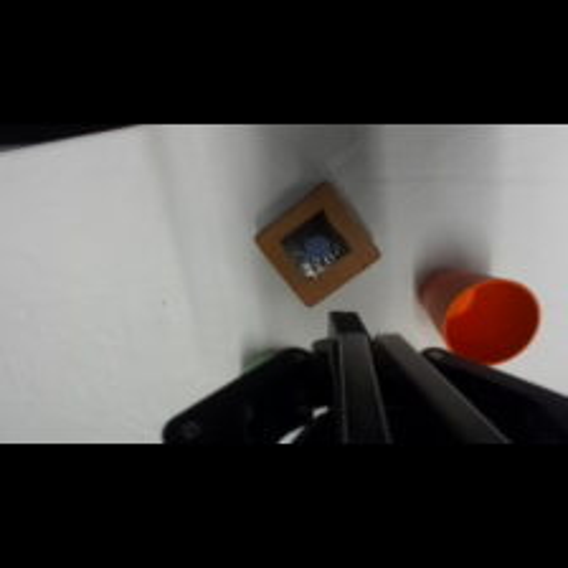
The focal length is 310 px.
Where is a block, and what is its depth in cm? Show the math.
Position in the image: (318, 244)
Edge pixels: (283, 274), (355, 218)
Apparent span = sqrt((355 - 283)^2 + (274 - 218)^2) = 91 px
Actual span ≈ 8.6 cm
Distance from the camera = focal length * actual span / apparent span = 310 * 8.6 / 91 = 29.3 cm
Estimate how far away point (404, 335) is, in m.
0.354
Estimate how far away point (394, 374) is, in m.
0.098
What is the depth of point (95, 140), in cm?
30.6
